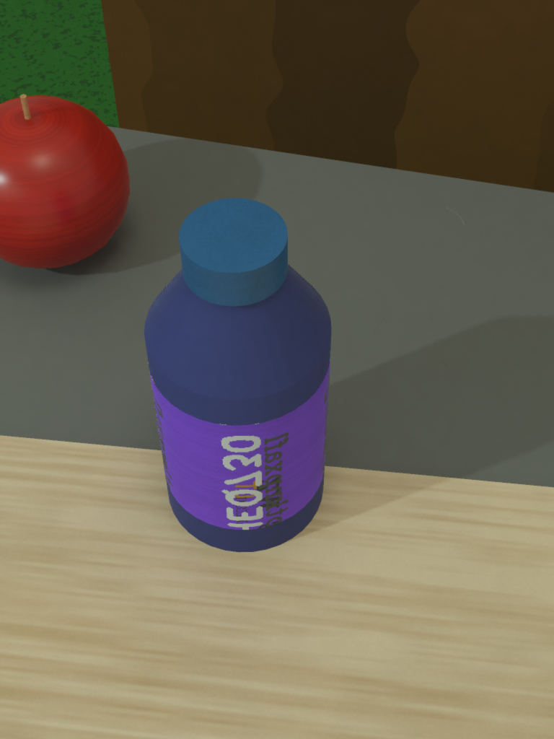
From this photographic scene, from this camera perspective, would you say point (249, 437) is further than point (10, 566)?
No

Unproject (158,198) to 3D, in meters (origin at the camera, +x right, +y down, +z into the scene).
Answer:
(-0.055, -0.079, 0.496)

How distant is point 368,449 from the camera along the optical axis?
0.405 metres

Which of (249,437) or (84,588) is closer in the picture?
(249,437)

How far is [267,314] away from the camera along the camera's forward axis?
11.91 inches

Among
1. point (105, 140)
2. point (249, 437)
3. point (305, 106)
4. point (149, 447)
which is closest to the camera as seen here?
point (249, 437)

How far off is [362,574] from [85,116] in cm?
21.4

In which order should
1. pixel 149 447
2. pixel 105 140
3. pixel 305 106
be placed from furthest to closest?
1. pixel 305 106
2. pixel 105 140
3. pixel 149 447

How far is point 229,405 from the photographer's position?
1.016 ft

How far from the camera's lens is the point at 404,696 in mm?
340

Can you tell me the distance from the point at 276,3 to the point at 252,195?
25.4 centimetres

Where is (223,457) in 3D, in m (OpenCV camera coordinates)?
(-0.016, 0.027, 0.331)

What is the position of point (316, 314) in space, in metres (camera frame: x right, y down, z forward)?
(0.012, -0.016, 0.319)

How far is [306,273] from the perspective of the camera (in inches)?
18.28

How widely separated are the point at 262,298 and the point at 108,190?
0.522 ft

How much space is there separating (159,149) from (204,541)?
0.725 feet

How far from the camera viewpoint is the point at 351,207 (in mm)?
491

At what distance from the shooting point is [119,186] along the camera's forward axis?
440mm

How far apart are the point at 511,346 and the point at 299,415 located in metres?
0.145

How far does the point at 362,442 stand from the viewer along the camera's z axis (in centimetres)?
40.7

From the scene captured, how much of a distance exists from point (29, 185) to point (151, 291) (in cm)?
7.0

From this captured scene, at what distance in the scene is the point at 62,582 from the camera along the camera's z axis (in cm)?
36.7

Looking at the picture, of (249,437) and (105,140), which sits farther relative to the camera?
(105,140)
